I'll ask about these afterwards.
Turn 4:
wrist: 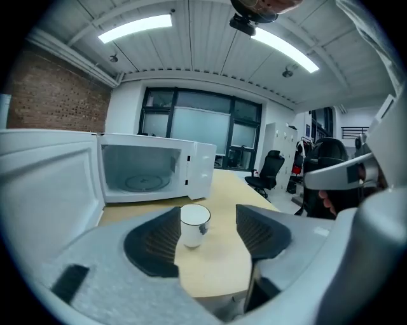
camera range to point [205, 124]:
2.61 m.
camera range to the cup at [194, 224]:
0.17 m.
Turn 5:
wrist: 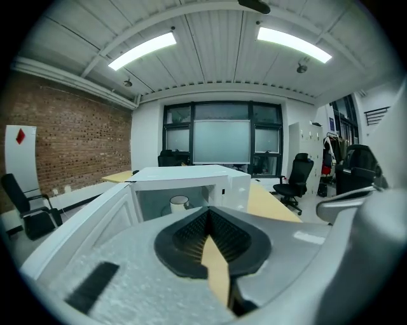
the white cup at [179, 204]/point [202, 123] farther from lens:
Point [202, 123].
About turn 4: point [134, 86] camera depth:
1.91 m.
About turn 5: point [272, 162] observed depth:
2.52 m.
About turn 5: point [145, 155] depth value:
2.60 m.
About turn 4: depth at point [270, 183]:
1.56 m.
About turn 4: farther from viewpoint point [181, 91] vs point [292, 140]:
Point [181, 91].
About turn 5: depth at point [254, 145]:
2.47 m.
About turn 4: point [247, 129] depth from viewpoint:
2.72 m.
